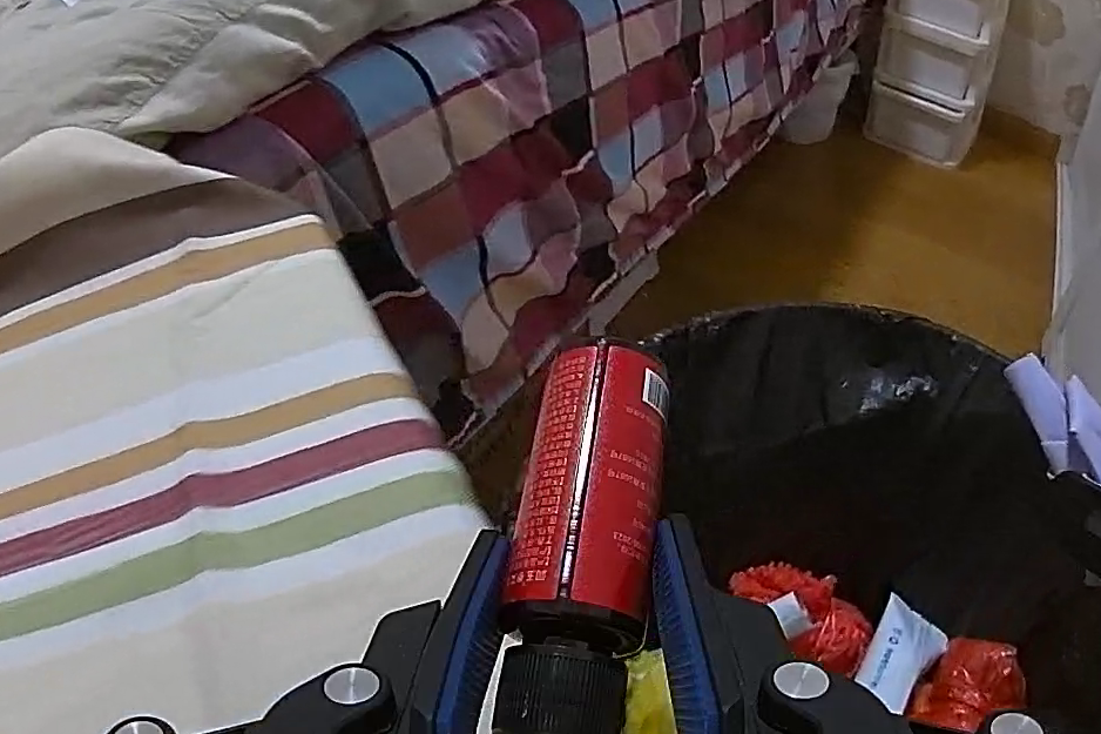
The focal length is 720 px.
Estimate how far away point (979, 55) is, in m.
1.363
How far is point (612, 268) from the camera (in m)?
0.797
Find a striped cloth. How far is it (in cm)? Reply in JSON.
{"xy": [110, 452], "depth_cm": 18.0}
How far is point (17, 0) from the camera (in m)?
0.645
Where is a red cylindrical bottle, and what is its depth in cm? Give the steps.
Location: (573, 606)
Endpoints: (514, 536), (650, 554)
Size in pixels = sqrt((650 - 514)**2 + (554 - 536)**2) = 137 px
Real size ~ 2.1 cm
Distance from the camera = focal length * real size / size in pixels = 720 * 2.1 / 137 = 11.0 cm
